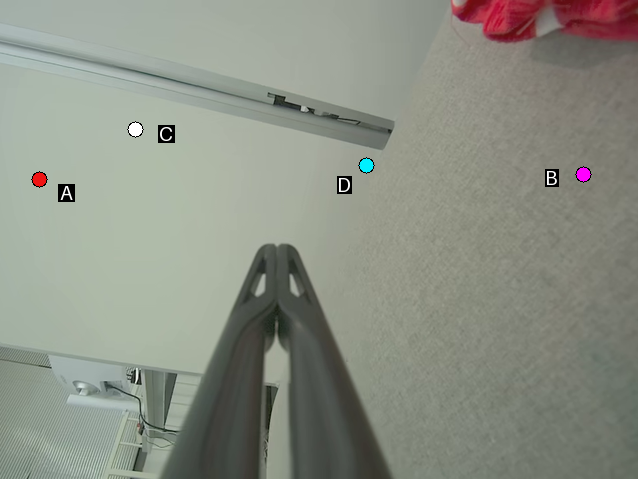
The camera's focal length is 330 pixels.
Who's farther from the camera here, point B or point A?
point A
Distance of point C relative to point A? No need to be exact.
around 277 mm
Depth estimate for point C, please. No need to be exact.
around 619 mm
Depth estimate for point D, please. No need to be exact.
around 723 mm
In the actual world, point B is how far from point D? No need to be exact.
around 585 mm
